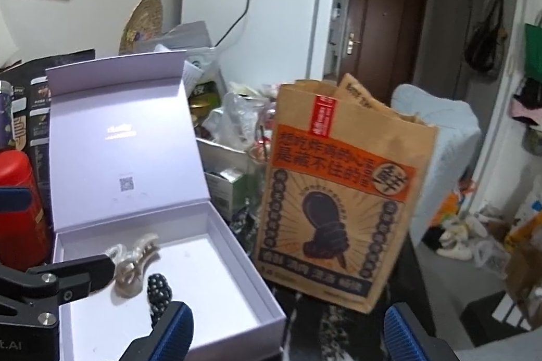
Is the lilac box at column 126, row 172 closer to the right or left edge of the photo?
left
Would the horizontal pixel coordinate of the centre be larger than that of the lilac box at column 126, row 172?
yes
